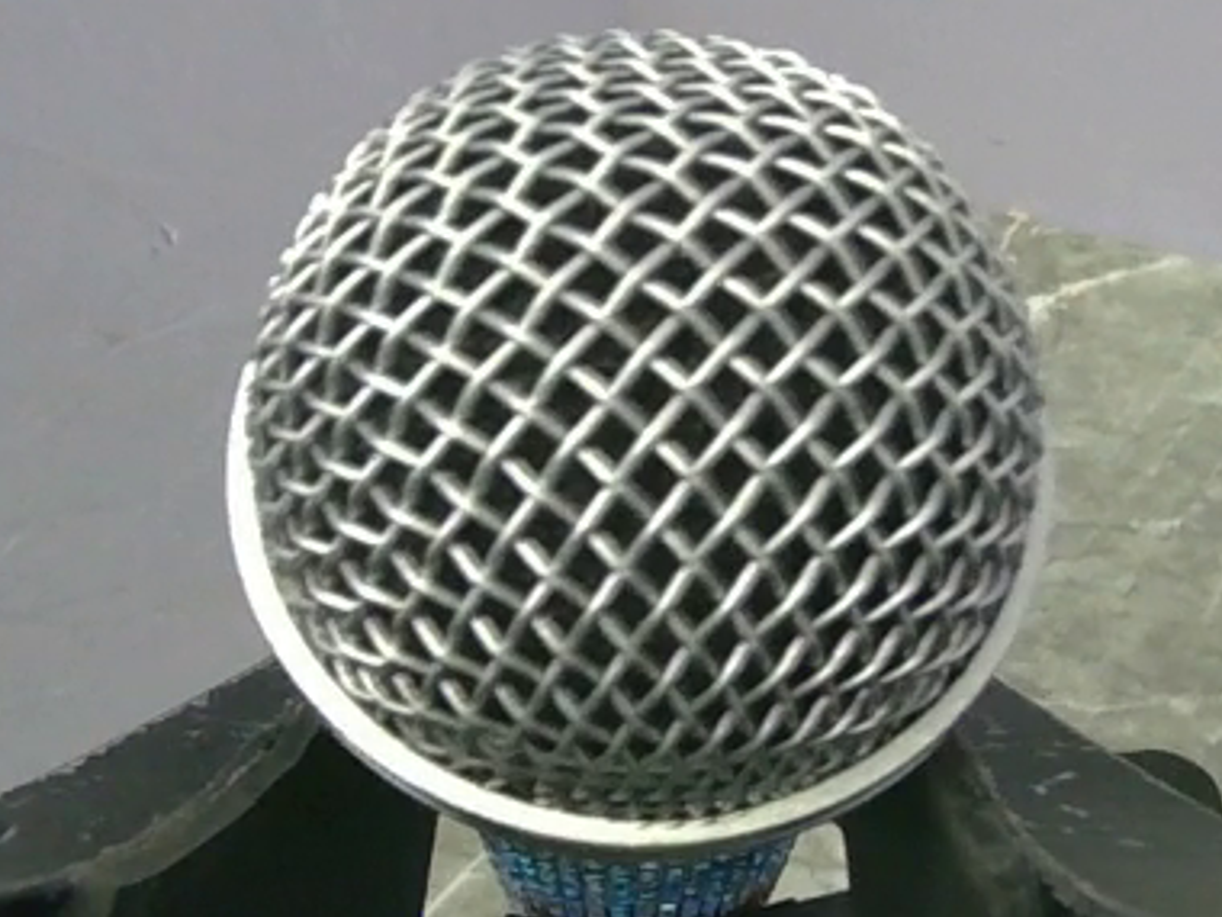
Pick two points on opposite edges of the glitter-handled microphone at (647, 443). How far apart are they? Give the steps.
True span ≈ 5.2 cm
Edges: (348, 743), (935, 156)
Span in the image = √((935 - 348)² + (743 - 156)²) = 830 px
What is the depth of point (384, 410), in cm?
8.2
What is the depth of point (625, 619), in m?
0.080
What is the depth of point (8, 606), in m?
0.336
